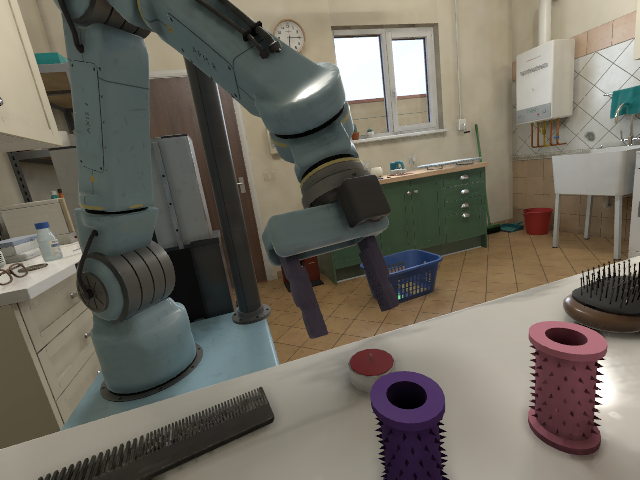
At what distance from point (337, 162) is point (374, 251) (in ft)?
0.271

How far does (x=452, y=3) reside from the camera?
3.274m

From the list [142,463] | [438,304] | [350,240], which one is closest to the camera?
[142,463]

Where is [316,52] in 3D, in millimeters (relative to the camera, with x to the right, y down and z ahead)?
(-33, -1793, 2973)

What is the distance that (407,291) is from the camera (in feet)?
8.108

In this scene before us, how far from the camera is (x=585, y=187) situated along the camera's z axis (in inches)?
101.88

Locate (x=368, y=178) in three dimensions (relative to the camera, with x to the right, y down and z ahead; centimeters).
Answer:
(3.9, -5.0, 25.2)

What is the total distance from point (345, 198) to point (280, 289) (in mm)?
2770

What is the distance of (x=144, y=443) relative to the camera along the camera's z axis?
22.1 centimetres

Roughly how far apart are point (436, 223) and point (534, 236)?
1265 millimetres

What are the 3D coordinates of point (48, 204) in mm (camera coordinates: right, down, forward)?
(-1208, -158, 1383)

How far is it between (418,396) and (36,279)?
100.9 cm

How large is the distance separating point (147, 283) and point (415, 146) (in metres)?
3.417

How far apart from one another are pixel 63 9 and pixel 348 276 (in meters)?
2.706

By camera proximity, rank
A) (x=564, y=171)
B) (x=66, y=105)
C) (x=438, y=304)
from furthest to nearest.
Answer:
(x=564, y=171), (x=66, y=105), (x=438, y=304)

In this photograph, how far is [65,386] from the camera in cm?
85.1

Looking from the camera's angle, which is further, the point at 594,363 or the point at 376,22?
the point at 376,22

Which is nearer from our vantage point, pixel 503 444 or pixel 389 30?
pixel 503 444

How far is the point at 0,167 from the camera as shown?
5.263ft

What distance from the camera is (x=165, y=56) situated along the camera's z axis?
2633mm

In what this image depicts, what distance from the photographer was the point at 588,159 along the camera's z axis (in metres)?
2.513

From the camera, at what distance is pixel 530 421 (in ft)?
0.619

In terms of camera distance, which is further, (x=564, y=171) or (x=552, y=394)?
(x=564, y=171)
